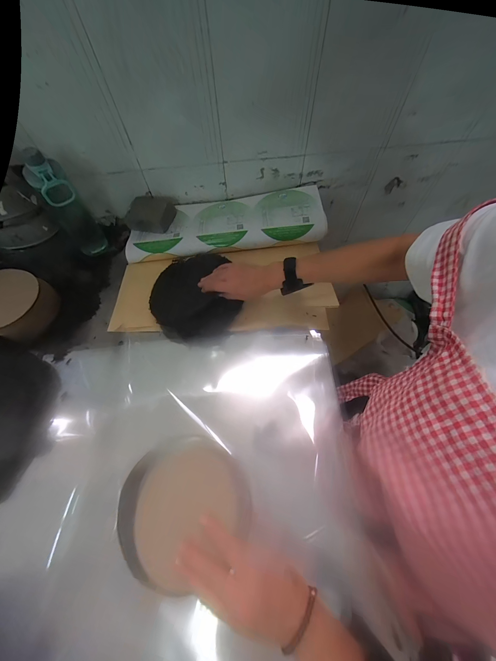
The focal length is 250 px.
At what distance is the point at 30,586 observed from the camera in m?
0.343

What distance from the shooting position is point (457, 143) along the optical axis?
622 mm

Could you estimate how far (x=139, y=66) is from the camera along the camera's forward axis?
44.0 cm

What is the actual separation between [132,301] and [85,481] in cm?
35.6

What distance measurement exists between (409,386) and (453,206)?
0.856 meters

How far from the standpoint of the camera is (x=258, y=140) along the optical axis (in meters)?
0.554

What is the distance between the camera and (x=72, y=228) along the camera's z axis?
0.591 meters

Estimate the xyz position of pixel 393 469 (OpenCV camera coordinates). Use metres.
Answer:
(0.141, 0.135, 0.239)

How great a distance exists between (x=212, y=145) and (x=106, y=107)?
0.702 ft

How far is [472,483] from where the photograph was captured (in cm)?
18.5

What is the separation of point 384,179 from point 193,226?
545 mm

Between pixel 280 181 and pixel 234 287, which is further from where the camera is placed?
pixel 280 181

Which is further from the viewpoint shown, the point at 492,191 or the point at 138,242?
the point at 492,191

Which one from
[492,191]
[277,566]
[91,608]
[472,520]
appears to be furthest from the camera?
[492,191]

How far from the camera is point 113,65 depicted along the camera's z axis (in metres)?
0.434

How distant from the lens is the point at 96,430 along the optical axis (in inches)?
17.71

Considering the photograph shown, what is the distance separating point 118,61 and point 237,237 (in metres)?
0.359

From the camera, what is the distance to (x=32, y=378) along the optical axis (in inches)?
18.41

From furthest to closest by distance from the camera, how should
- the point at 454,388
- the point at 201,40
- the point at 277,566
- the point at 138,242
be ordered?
the point at 138,242, the point at 201,40, the point at 277,566, the point at 454,388

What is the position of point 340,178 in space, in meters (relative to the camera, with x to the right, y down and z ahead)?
(0.252, -0.412, 0.670)

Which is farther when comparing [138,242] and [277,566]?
[138,242]

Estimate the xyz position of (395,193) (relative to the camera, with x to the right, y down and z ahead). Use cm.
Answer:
(43.2, -40.2, 72.5)

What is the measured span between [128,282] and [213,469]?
1.518 ft
